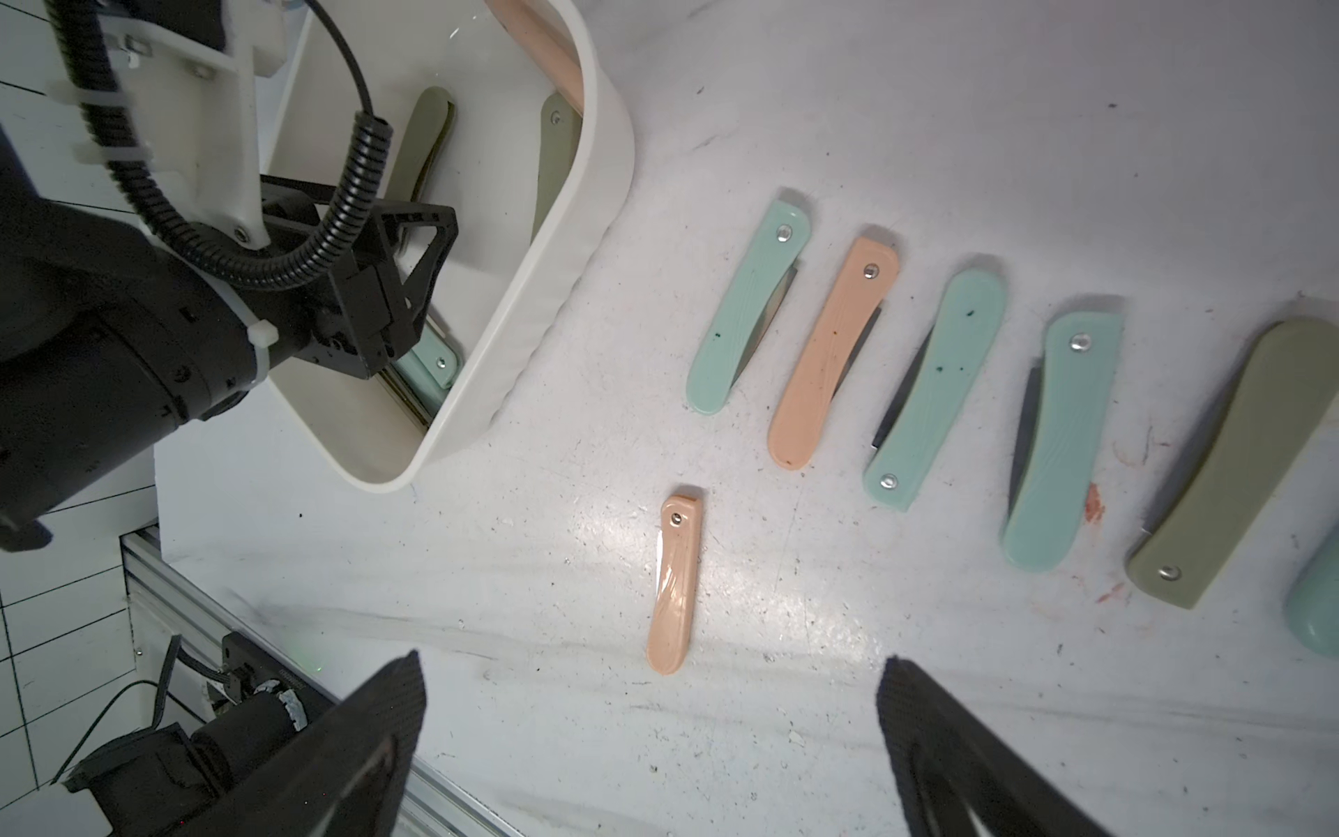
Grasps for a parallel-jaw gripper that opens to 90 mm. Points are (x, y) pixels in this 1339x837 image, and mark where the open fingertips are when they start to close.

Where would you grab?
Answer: [[649, 557], [711, 564]]

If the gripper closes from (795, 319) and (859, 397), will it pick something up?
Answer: Yes

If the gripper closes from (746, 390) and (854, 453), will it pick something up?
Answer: Yes

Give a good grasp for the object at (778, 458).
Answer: [[782, 340], [875, 383]]

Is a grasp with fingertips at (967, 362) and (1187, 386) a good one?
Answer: No

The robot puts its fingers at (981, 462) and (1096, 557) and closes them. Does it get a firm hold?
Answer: Yes

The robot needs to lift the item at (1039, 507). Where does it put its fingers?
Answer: [[992, 437], [1125, 455]]

